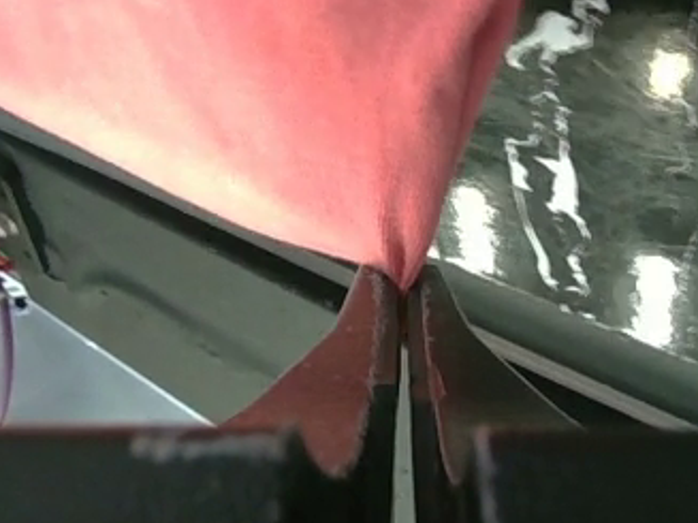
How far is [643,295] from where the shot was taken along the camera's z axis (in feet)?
0.66

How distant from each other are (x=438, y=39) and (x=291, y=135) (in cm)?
4.5

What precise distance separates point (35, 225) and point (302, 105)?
309 mm

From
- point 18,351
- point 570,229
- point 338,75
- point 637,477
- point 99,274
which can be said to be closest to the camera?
point 637,477

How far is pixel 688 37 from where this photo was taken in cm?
15.6

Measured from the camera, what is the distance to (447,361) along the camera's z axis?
98mm

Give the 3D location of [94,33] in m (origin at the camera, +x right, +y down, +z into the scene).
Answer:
(-0.071, -0.064, 0.234)

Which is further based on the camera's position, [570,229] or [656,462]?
[570,229]

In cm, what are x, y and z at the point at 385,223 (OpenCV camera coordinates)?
(0.7, -0.7, 15.0)

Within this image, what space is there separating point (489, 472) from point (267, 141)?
16.6cm

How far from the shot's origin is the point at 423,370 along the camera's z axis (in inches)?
3.85

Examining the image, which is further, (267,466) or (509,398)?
(509,398)

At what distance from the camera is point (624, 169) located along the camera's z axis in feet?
0.60

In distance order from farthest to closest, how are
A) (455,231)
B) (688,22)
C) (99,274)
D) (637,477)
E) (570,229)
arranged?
(99,274) > (455,231) > (570,229) > (688,22) > (637,477)

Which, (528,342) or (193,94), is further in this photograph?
(528,342)

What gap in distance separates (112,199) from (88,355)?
0.16 metres

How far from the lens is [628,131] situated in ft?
0.58

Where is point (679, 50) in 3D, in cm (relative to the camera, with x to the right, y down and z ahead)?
(6.6, -4.2, 15.9)

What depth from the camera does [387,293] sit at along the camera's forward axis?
128 millimetres

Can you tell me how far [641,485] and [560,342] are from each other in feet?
0.69

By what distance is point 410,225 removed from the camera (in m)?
0.15

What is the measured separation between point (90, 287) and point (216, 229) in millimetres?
129

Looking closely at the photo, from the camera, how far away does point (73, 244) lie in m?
0.44
